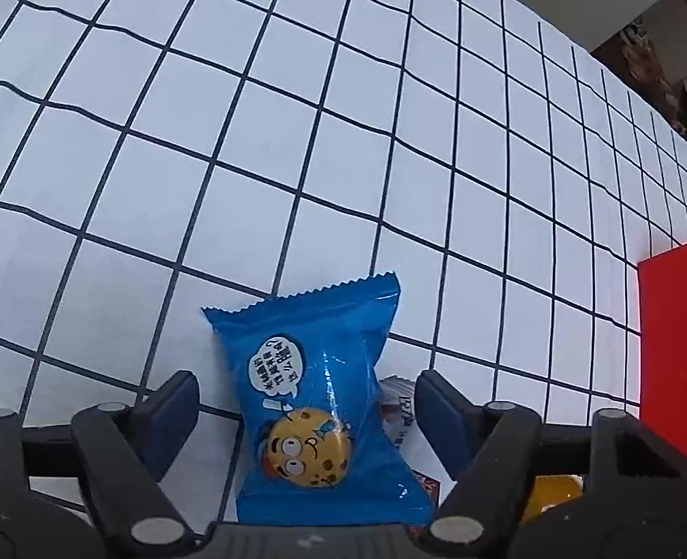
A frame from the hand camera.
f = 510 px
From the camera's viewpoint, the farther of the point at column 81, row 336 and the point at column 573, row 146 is the point at column 573, row 146.
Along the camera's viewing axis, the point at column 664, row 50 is 211cm out.
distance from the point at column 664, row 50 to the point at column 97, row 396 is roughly 294cm
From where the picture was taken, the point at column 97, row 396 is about 16cm away.
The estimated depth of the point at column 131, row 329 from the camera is 17cm.
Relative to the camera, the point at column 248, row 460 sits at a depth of 17cm.
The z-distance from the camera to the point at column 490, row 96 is 29cm.
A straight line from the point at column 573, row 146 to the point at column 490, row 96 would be 8cm long.
